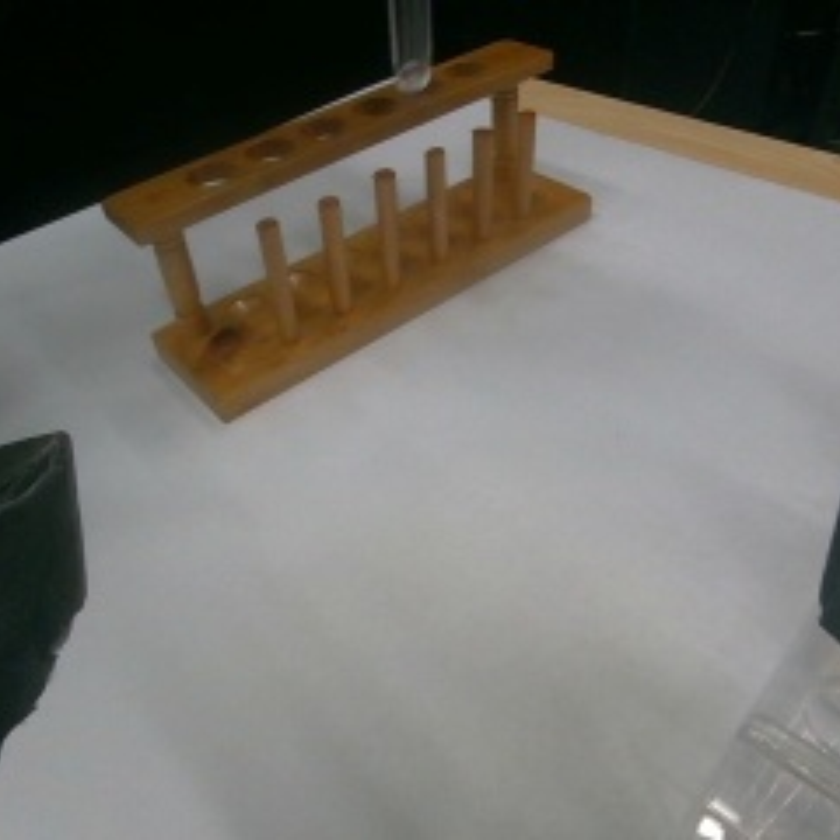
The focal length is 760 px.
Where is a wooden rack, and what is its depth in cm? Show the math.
Position in the image: (246, 341)
Endpoints: (173, 306), (533, 158)
Apparent size = √((533 - 173)² + (306 - 158)²) = 389 px
Actual size ≈ 19.5 cm
Depth = focal length · actual size / apparent size = 760 · 19.5 / 389 = 38.1 cm
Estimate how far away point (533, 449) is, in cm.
30.4
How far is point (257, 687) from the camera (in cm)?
24.1
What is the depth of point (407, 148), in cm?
52.7
